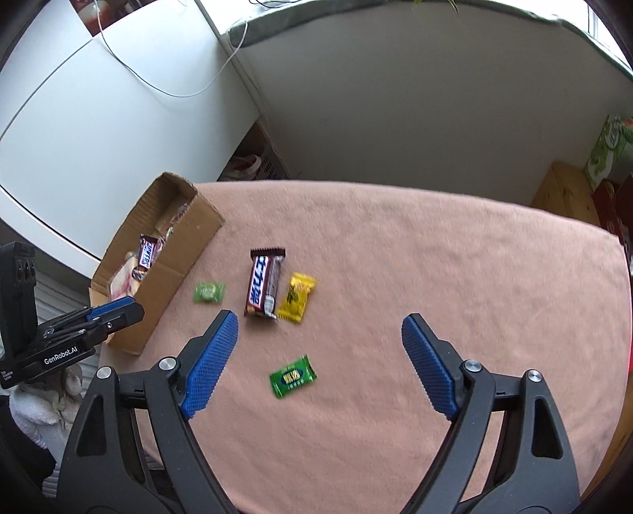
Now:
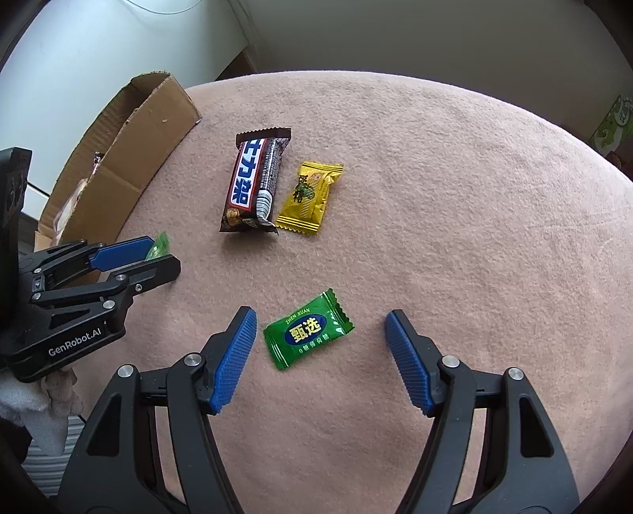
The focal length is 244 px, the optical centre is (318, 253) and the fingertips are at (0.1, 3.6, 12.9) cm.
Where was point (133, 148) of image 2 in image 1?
[176, 247]
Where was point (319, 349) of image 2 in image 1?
[299, 388]
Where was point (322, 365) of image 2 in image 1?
[301, 397]
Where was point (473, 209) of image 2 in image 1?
[402, 304]
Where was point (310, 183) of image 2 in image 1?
[296, 291]
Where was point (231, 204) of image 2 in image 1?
[249, 303]
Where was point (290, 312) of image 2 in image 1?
[284, 366]
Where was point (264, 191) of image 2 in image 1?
[268, 296]
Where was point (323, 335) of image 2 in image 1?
[301, 380]
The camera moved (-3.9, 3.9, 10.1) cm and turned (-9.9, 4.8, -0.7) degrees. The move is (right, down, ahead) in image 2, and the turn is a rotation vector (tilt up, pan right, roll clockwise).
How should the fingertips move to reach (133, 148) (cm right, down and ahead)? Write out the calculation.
In image 1: (176, 247)
Lens distortion: too large to triangulate
Depth by eye: about 15.6 cm
Right of the camera: about -16.4 cm
Down from the camera: about -9.3 cm
Offset = (right, down, depth) - fingertips = (-16.4, -9.3, 15.6) - (0.1, 3.6, 12.9) = (-16.5, -12.9, 2.7) cm
Between the fingers? no
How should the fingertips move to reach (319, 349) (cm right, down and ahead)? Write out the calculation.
In image 1: (299, 388)
Lens distortion: too large to triangulate
Depth by eye: about 12.8 cm
Right of the camera: about 0.1 cm
Down from the camera: about 5.3 cm
Offset = (right, down, depth) - fingertips = (0.1, 5.3, 12.8) - (0.1, 3.6, 12.9) = (0.0, 1.7, -0.1) cm
Between the fingers? maybe
